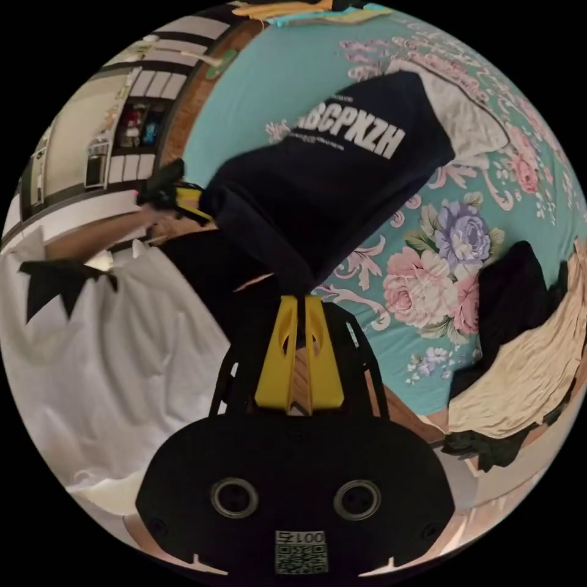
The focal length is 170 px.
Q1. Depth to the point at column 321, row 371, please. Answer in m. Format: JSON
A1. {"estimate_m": 0.069}

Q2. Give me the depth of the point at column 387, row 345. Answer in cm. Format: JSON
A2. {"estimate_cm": 32.5}

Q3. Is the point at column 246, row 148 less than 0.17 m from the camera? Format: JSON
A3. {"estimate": false}

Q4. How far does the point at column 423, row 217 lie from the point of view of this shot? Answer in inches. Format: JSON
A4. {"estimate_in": 8.7}

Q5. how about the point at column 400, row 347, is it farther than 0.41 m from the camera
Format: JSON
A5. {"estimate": false}

